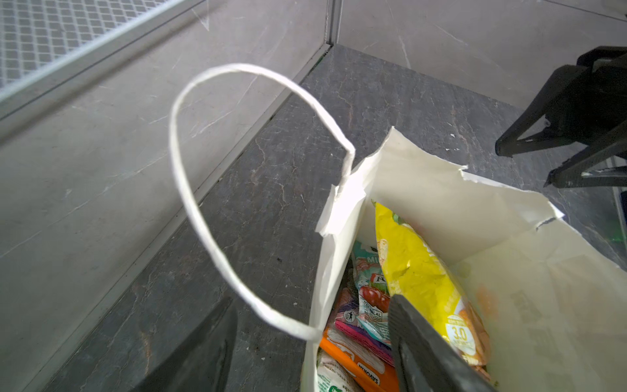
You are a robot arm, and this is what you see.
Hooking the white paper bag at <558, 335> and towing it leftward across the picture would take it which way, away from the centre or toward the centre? toward the centre
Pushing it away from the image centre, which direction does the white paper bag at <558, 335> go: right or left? right
